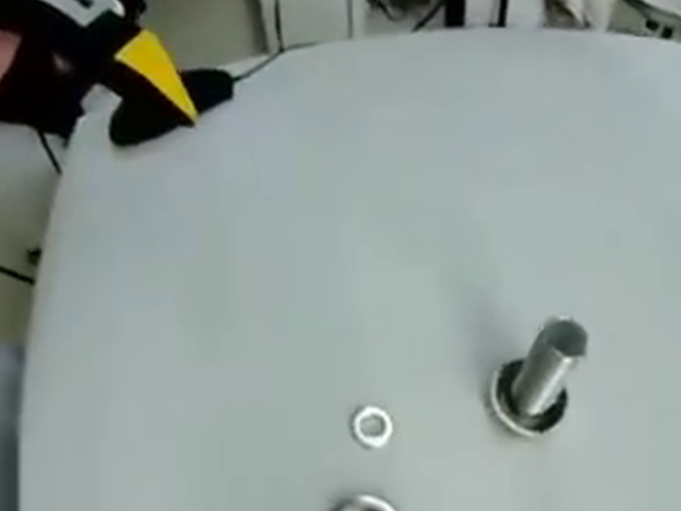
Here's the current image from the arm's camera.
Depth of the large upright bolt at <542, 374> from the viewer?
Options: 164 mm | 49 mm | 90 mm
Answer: 164 mm
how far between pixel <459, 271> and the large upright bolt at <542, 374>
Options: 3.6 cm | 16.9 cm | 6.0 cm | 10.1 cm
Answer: 10.1 cm
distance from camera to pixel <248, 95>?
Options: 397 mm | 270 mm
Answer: 397 mm
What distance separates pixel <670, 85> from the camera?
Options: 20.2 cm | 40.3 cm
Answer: 40.3 cm
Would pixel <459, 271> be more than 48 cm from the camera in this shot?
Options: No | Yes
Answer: No
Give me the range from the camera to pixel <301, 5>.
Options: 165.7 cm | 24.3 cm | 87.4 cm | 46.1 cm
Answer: 165.7 cm
